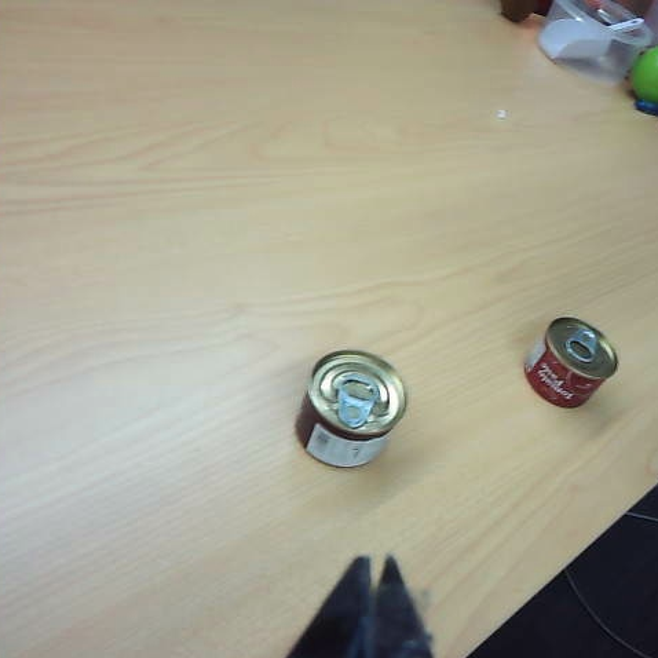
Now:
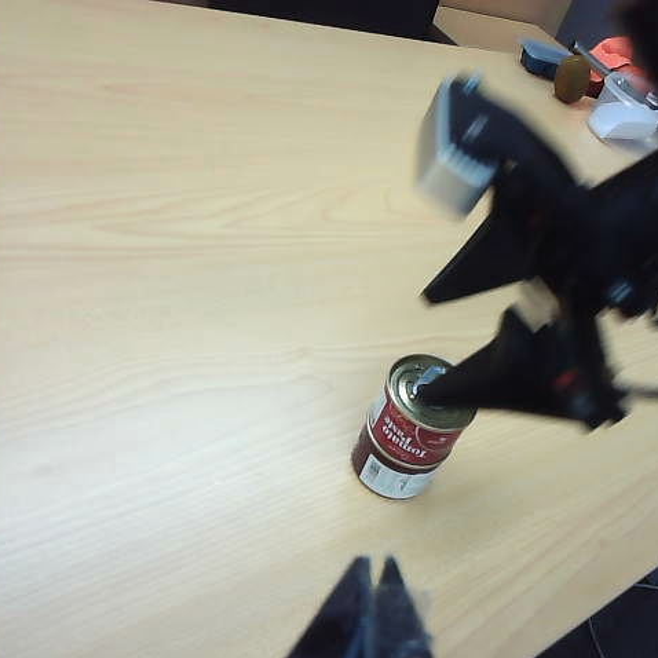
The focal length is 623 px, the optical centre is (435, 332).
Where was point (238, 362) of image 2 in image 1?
[164, 325]
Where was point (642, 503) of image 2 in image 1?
[612, 443]
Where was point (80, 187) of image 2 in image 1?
out of view
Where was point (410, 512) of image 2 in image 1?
[366, 479]
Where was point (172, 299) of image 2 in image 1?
[81, 257]
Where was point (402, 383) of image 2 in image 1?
moved
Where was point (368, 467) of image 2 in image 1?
[315, 437]
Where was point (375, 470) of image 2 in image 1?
[323, 439]
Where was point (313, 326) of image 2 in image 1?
[248, 279]
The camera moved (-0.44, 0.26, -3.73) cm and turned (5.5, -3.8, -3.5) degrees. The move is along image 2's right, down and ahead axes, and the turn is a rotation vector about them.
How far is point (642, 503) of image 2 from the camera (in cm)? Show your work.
Match in image 1: (612, 443)
Lens distortion: small
Corrected for the turn = (612, 443) rotated by (-5.5, 3.8, 3.5) degrees = (653, 522)
Parallax in y = 522 - 503 = 19 px
Pixels from centre = 522 - 332 = 190 px
Depth = (focal length * move down - pixels from centre * move ahead) / parallax = (623 * 0.26 - 190 * (-3.73)) / 19 = (161.98 - (-708.7)) / 19 = 870.68 / 19 = 45.8 cm
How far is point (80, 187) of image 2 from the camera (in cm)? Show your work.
Match in image 1: out of view, so can't triangulate
Estimated depth: about 48.0 cm
